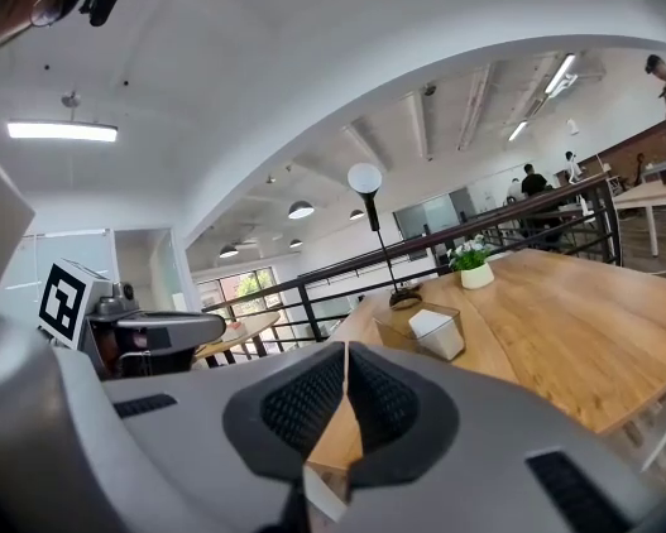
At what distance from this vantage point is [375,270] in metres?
6.205

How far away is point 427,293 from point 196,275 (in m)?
6.105

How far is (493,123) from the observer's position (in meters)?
3.247

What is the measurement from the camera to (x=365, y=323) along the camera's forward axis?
0.761 metres

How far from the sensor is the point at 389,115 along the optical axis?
3.323 m

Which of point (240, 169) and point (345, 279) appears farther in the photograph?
point (345, 279)

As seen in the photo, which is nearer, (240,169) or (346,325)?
(346,325)

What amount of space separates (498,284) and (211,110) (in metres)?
3.580

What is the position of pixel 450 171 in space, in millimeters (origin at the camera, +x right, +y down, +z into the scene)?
(3587, -2884, 4839)

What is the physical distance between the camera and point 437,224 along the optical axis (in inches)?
218.38

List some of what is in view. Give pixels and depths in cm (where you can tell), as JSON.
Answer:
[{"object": "holder", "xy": [401, 317]}, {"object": "tissues", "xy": [436, 334], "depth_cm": 35.2}]

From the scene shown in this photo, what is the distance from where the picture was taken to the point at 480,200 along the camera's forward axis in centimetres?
453.6

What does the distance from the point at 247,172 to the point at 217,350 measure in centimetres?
169.5

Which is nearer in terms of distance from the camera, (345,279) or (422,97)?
(422,97)

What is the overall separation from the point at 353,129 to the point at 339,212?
305.3 centimetres

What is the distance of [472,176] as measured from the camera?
4.545 metres

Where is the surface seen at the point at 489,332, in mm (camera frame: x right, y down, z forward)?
(373, 168, 372)

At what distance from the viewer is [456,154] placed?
15.208 feet
